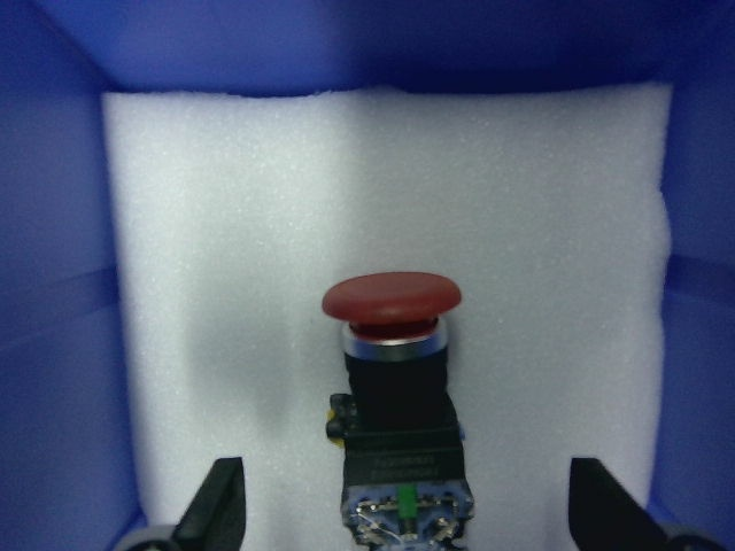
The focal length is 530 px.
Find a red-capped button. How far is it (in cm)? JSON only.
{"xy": [404, 301], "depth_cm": 13.5}
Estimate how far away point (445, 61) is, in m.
0.15
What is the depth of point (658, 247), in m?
0.16
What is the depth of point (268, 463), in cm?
17.7
